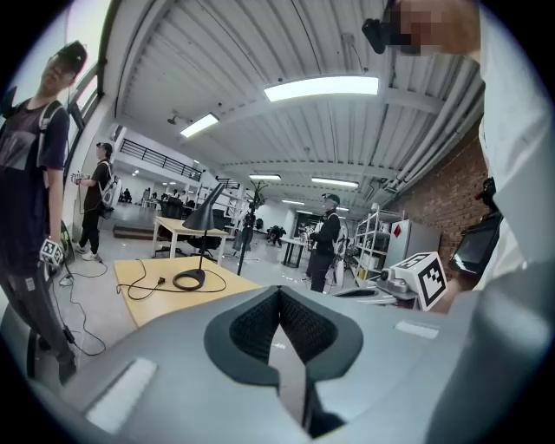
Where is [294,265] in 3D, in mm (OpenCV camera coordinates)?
(558, 1354, 3887)

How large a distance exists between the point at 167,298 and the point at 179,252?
8.530ft

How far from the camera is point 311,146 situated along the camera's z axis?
2542 millimetres

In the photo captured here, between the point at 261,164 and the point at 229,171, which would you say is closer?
the point at 261,164

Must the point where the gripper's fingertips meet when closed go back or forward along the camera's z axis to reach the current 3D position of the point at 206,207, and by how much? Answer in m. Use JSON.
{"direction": "forward", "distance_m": 0.466}

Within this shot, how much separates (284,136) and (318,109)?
0.998 meters

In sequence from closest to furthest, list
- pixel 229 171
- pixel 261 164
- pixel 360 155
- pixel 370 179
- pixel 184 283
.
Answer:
pixel 184 283
pixel 360 155
pixel 370 179
pixel 261 164
pixel 229 171

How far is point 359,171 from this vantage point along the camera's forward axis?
2678 mm

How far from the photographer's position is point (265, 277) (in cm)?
262.8

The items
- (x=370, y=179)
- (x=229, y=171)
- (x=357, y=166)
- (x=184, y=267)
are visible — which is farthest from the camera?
(x=229, y=171)

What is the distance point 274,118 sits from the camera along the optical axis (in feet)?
6.434

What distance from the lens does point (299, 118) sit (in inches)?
72.71

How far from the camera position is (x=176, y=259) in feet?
2.349

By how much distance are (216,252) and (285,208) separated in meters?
3.460

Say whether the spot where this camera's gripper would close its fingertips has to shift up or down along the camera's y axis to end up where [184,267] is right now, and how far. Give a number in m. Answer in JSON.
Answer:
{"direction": "down", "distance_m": 0.219}

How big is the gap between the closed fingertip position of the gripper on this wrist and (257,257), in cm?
395.6

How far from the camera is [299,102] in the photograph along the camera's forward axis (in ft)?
4.540

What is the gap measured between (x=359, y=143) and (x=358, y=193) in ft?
8.923

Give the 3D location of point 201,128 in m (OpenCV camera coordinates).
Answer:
(-1.376, -1.723, 1.924)

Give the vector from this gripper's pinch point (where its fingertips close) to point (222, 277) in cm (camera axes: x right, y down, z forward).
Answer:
(-32.8, 27.6, 60.5)

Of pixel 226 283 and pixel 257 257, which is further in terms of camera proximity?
pixel 257 257

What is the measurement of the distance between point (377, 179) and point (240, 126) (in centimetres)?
361.9

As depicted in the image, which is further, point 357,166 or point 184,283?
point 357,166

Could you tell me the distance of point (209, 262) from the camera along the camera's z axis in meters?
0.874

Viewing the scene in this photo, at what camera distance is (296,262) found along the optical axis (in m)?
4.314

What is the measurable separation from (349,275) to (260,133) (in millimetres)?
4793

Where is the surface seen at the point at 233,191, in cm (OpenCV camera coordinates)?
(-183.1, -132.3, 541.2)
